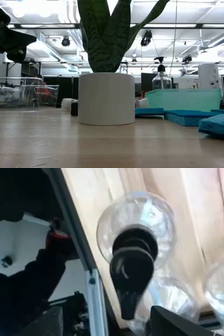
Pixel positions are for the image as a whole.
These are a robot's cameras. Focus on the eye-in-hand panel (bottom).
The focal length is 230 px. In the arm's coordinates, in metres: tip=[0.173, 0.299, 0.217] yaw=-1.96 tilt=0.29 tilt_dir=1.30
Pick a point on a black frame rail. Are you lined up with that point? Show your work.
Black frame rail: at (72, 220)
Going straight down, the gripper lands at: (144, 233)
Offset right in the picture ≈ -0.103 m
Offset up in the picture ≈ 0.014 m
Picture right, in the arm's axes = (cos(yaw), sin(yaw)) = (cos(-1.96), sin(-1.96)) = (-0.379, -0.925)
Picture up, in the arm's axes = (-sin(yaw), cos(yaw)) = (0.925, -0.379)
Move = offset right × picture right + offset up × picture up = -0.103 × (-0.379, -0.925) + 0.014 × (0.925, -0.379) = (0.052, 0.090) m
Target = tip + move = (0.173, 0.299) + (0.052, 0.090) = (0.225, 0.389) m
Distance to move = √(0.052² + 0.090²) = 0.104 m
Lined up (within 0.02 m)? 0.104 ≥ 0.02, so no
